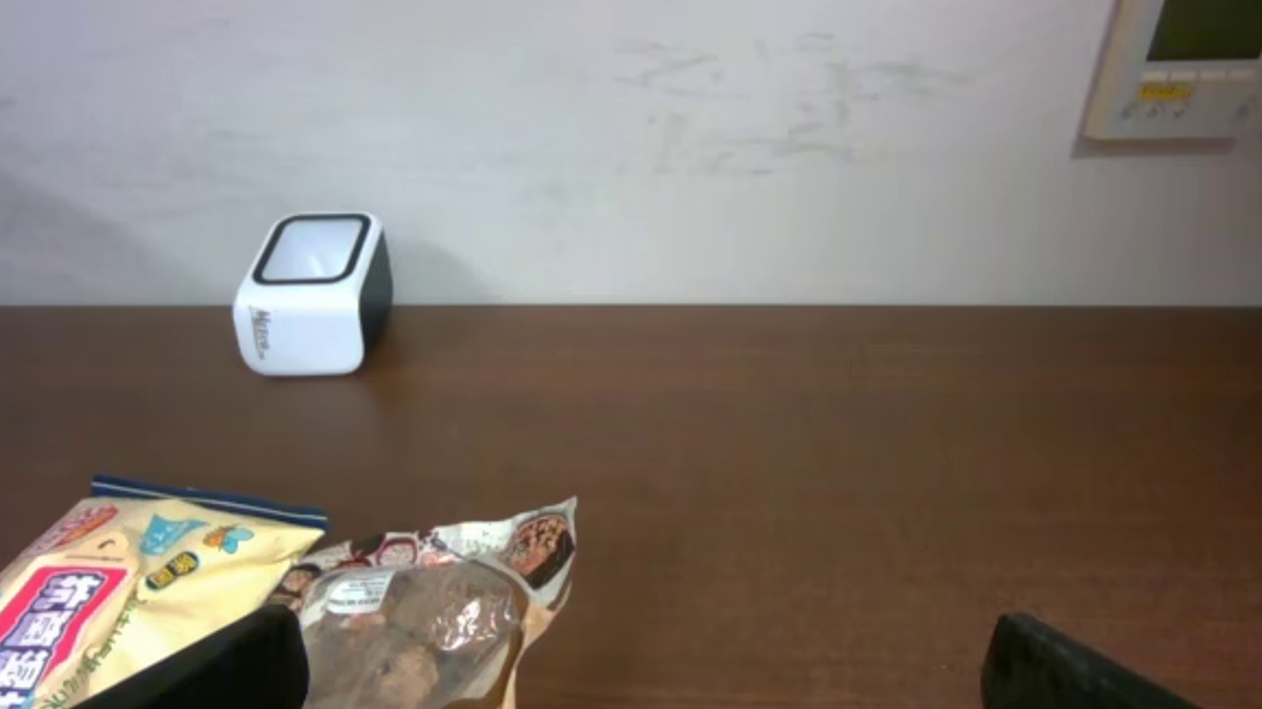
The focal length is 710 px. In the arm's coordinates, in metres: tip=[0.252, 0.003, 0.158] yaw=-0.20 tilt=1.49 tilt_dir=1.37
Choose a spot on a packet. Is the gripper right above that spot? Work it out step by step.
Packet: pixel (160, 559)
Going straight down, the gripper lands: below the image
Gap right in the image ~ -0.208 m
Gap up in the image ~ 0.158 m
Image right, in the arm's axes = (cos(yaw), sin(yaw)) = (cos(-0.20), sin(-0.20)) = (0.980, -0.199)
Image up, in the arm's axes = (-sin(yaw), cos(yaw)) = (0.199, 0.980)
Move = gap right * image right + gap up * image up = -0.208 * (0.980, -0.199) + 0.158 * (0.199, 0.980) = (-0.172, 0.196) m
New position = tip + move = (0.252, 0.003) + (-0.172, 0.196) = (0.080, 0.199) m
Distance to move = sqrt((-0.172)**2 + 0.196**2) = 0.261 m
Lined up (within 0.02 m)? 0.261 >= 0.02, so no
